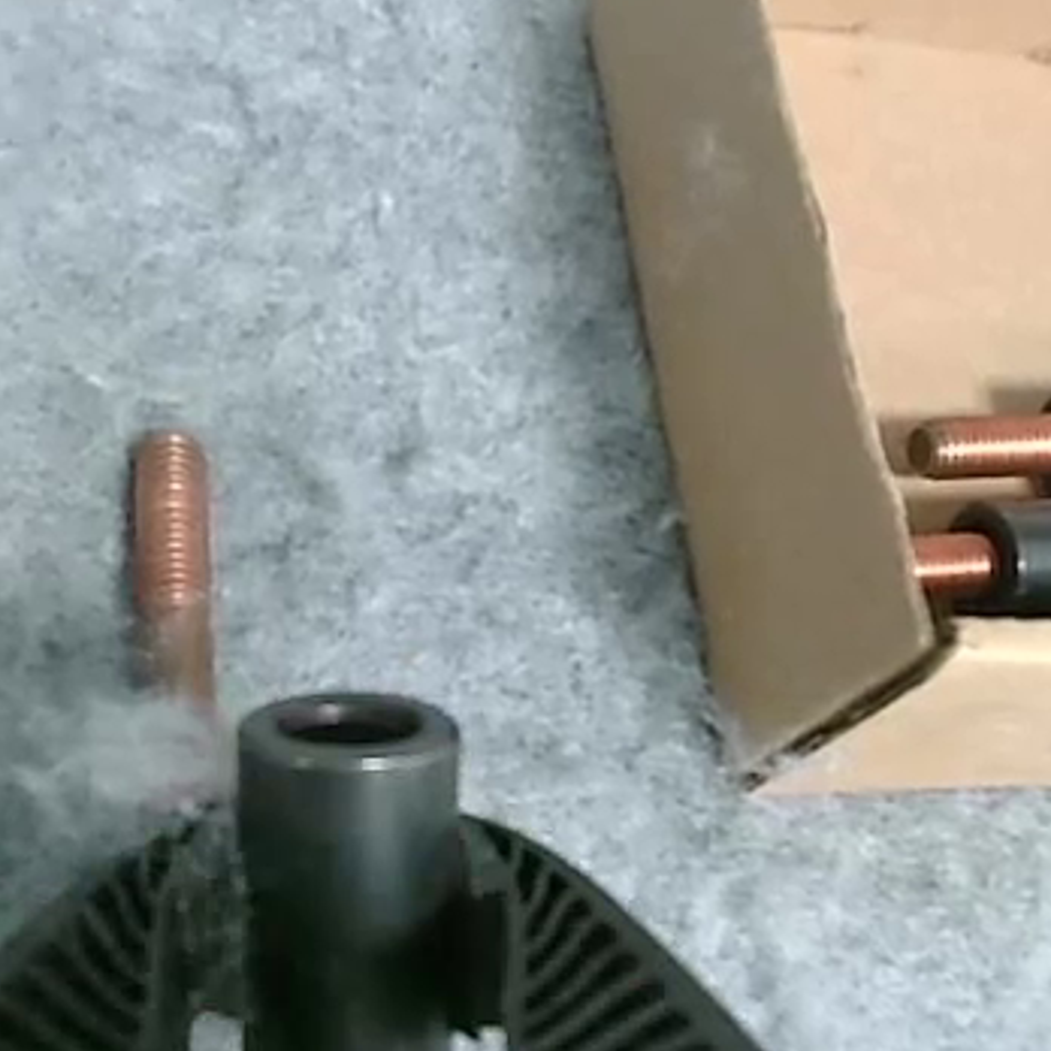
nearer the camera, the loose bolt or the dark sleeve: The dark sleeve.
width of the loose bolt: 11 millimeters.
